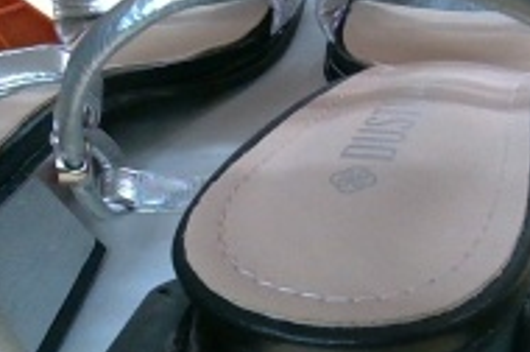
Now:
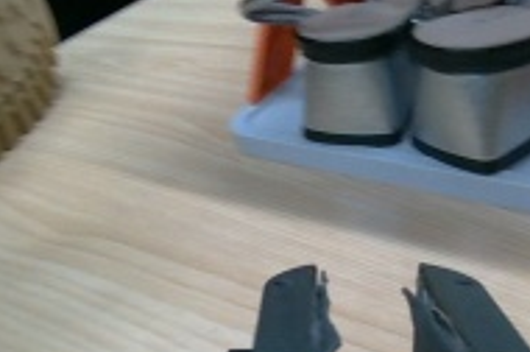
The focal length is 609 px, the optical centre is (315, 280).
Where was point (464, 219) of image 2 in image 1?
out of view
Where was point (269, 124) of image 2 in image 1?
out of view
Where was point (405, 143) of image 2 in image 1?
out of view
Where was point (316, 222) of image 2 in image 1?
out of view
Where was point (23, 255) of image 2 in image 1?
out of view
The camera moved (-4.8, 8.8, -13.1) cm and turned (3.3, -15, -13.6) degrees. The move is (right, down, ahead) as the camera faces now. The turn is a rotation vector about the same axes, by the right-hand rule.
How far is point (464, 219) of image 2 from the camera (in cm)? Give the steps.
In image 1: out of view, so can't triangulate
Estimated depth: about 25.6 cm
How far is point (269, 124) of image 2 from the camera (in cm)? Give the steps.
In image 1: out of view, so can't triangulate
Estimated depth: about 33.0 cm
